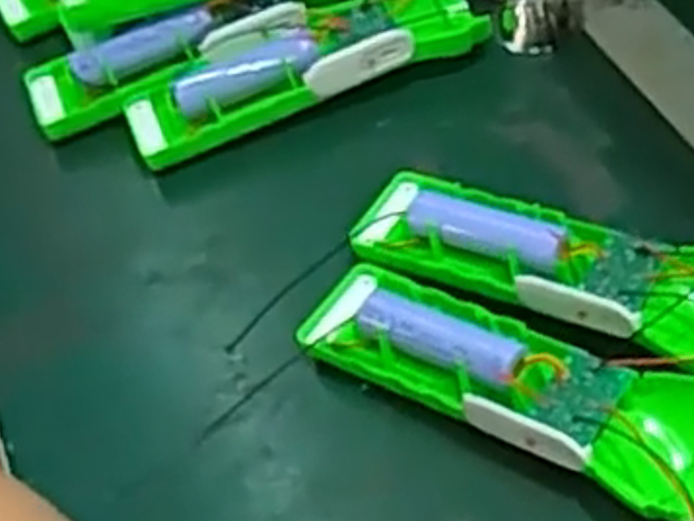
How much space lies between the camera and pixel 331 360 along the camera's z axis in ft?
1.53

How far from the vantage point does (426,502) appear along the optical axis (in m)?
0.43

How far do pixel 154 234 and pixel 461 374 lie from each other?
0.17 meters

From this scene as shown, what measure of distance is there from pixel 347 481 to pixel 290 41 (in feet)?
0.71

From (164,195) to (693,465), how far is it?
0.27m

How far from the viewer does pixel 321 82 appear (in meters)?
0.55

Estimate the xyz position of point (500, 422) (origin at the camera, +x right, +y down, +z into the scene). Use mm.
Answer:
(52, 55, 416)

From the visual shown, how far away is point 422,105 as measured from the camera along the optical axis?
56.8 centimetres

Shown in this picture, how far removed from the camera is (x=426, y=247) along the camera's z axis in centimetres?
49.0

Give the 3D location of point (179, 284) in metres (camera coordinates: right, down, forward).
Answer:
(-0.066, 0.010, 0.522)

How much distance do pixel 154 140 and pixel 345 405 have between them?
0.18 m

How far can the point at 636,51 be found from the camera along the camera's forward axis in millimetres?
565

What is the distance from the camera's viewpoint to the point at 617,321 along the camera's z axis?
1.417 ft

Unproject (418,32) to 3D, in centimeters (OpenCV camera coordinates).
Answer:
(3.3, -10.4, 56.3)

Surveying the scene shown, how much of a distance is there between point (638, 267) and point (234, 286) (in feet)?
0.54

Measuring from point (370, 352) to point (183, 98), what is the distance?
16.9cm

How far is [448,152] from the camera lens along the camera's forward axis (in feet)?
1.79

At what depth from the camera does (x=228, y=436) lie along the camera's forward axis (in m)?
0.46
